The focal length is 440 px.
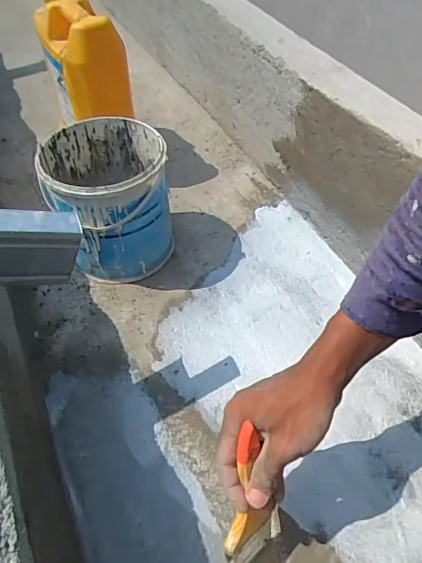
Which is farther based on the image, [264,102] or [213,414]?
[264,102]

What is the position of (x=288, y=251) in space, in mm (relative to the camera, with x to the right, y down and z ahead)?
(132, -52, 753)

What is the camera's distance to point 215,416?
0.57 meters

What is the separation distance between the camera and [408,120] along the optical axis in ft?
1.93

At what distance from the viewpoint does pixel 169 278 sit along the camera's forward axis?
2.326 ft

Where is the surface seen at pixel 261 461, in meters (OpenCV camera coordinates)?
(0.044, 0.157, 0.388)

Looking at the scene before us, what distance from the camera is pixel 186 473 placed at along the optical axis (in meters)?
0.53

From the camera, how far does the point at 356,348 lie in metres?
0.37

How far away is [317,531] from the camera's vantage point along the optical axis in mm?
490

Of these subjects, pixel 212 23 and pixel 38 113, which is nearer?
pixel 212 23

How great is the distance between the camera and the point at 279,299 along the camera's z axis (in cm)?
69.2

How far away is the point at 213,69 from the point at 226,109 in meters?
0.08

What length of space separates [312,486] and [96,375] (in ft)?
1.01

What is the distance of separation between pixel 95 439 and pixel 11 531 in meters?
0.26

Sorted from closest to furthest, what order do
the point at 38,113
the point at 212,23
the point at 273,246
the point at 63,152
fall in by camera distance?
the point at 63,152 < the point at 273,246 < the point at 212,23 < the point at 38,113

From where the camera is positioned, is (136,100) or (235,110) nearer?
(235,110)

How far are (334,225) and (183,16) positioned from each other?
577mm

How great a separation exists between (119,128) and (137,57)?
23.56 inches

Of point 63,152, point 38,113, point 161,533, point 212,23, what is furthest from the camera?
point 38,113

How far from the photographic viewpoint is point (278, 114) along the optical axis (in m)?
0.75

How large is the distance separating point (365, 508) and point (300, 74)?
597mm

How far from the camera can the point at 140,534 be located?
0.48m

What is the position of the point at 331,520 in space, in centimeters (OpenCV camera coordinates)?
(13.4, 26.7, 49.7)
